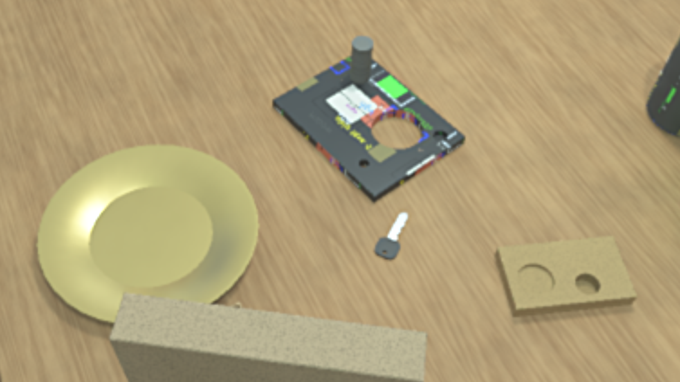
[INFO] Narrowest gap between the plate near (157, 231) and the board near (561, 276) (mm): 210
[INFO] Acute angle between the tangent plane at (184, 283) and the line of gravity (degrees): 72
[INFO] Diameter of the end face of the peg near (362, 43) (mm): 21
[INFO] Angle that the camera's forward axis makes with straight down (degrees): 38
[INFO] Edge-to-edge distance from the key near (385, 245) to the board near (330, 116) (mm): 26
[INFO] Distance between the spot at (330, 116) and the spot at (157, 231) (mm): 207
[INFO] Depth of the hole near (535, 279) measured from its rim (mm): 4
